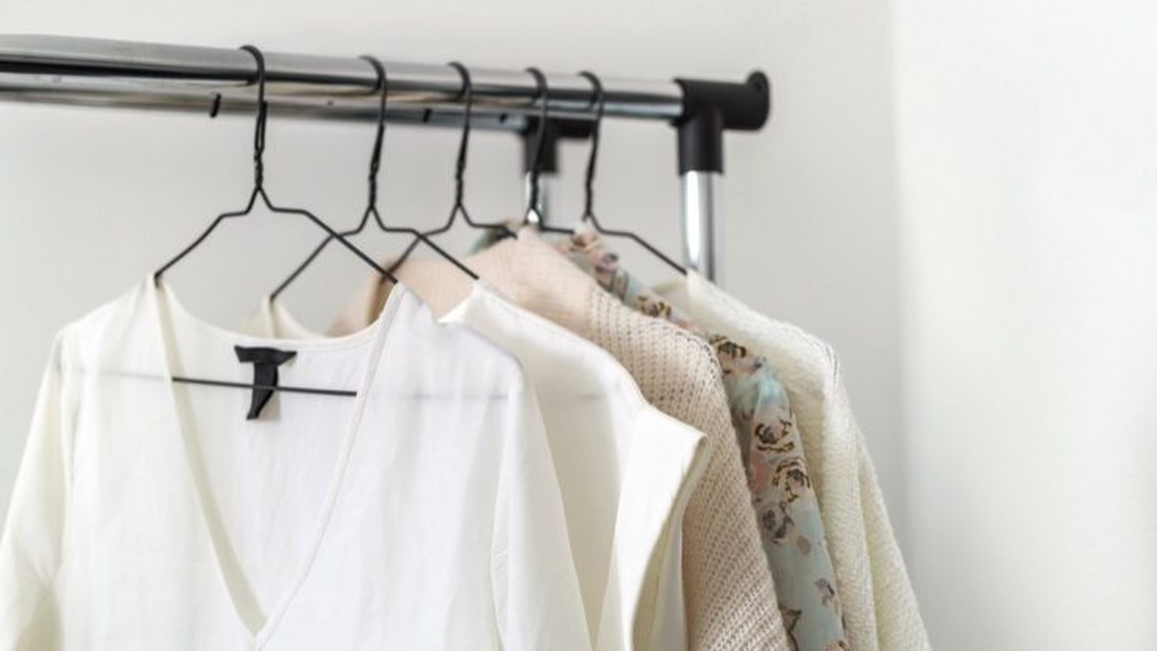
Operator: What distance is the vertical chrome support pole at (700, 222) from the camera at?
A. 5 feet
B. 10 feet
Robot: A
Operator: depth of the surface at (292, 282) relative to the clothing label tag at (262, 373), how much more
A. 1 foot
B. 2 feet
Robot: A
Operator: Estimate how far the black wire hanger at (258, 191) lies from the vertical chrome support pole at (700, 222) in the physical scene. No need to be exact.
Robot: 1 foot
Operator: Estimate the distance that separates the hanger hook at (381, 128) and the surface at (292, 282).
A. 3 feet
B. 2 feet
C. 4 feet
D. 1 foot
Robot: D
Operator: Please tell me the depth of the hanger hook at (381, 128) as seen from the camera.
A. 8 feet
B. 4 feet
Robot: B
